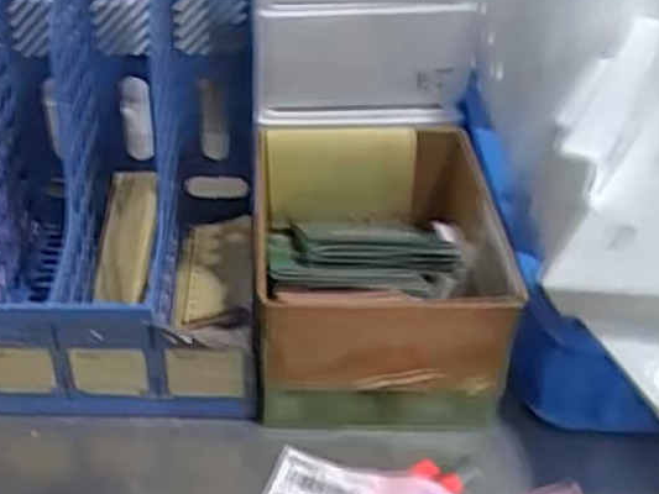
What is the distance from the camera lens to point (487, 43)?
3.069 feet

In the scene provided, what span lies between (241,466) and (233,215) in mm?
296

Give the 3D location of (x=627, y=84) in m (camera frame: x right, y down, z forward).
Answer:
(0.258, -0.144, 0.771)

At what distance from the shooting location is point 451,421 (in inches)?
27.49

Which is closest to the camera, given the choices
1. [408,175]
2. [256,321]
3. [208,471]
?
[256,321]

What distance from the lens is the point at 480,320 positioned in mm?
633

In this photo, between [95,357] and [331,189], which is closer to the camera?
[95,357]

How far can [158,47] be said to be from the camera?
0.77 metres

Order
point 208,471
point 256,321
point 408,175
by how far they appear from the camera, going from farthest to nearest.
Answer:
1. point 408,175
2. point 208,471
3. point 256,321

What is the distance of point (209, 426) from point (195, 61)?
1.110ft

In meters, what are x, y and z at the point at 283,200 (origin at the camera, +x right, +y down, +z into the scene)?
(-0.048, -0.048, 0.855)

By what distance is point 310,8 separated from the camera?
87.4 cm

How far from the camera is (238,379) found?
2.224ft

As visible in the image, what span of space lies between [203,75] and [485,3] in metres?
0.39

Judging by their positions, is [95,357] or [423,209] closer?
[95,357]

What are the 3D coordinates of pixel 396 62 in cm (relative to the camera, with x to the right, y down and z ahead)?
(6.9, -19.7, 89.8)

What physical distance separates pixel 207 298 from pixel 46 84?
264mm

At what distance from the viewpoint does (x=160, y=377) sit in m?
0.67

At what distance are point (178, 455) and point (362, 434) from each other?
15.8cm

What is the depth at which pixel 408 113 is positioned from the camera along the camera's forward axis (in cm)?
96.2

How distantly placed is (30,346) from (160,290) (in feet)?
0.48

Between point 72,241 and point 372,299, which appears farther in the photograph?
point 72,241

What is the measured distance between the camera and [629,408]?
708 millimetres
